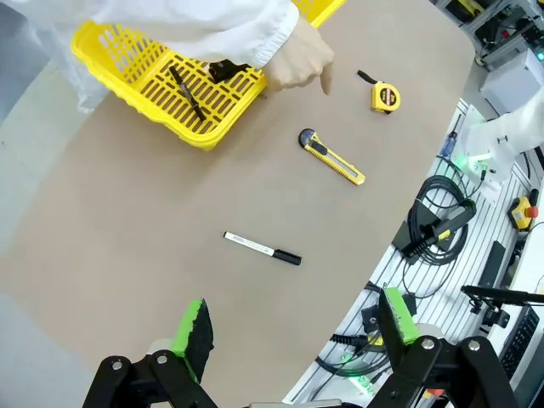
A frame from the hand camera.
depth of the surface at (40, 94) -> 1.271 metres
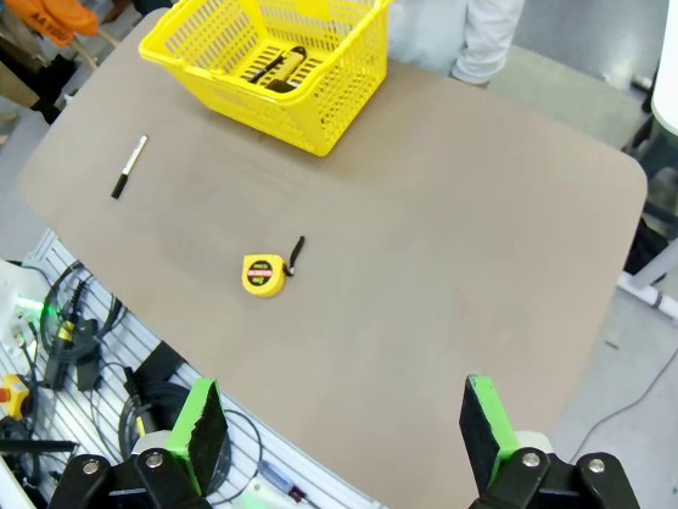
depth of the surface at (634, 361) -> 1.254 metres
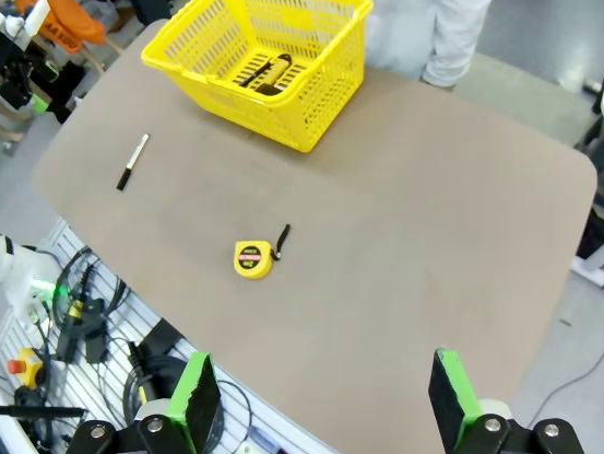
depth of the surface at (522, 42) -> 1.756 metres
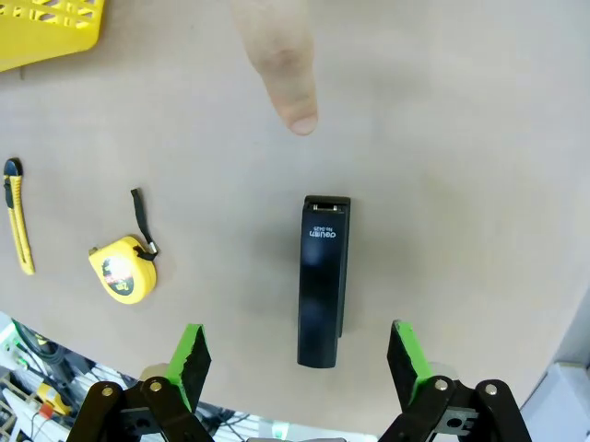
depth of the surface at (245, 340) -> 0.296 metres
